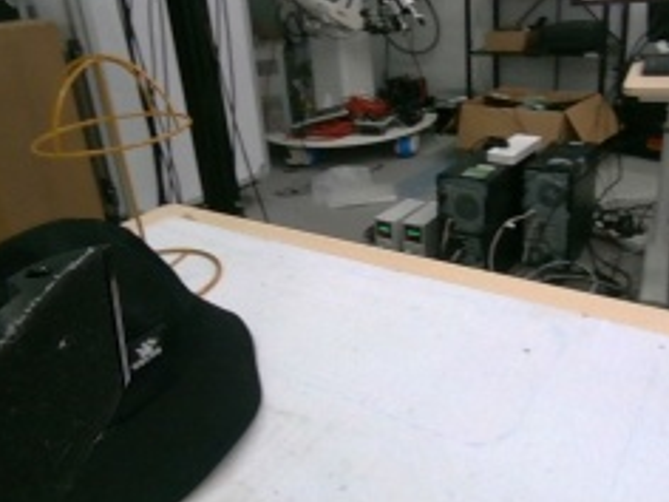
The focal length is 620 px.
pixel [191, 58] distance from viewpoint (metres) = 1.6
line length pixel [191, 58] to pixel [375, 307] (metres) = 1.2
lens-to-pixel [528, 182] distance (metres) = 1.9
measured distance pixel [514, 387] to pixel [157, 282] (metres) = 0.3
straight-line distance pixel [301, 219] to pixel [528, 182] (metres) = 1.0
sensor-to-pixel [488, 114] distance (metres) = 2.9
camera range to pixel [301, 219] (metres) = 2.6
